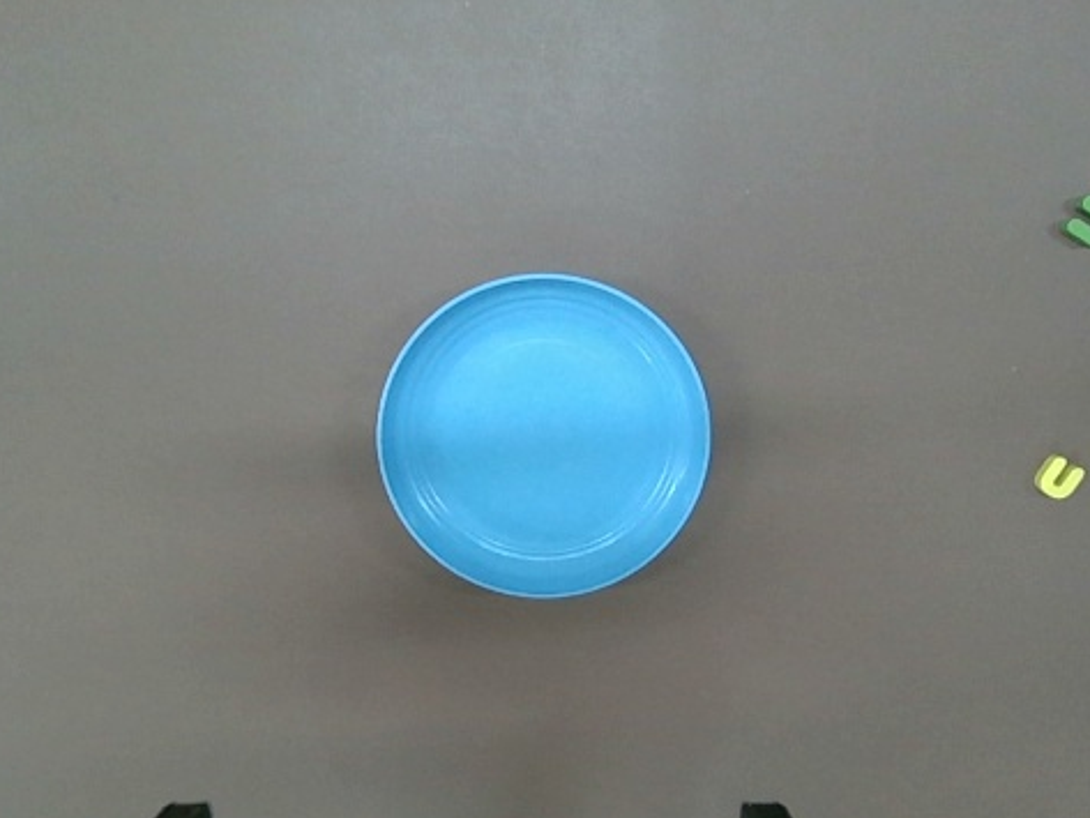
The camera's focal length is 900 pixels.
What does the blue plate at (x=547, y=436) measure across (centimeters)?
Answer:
Best guess: 19.7 centimeters.
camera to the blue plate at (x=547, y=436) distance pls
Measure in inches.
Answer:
21.5 inches.
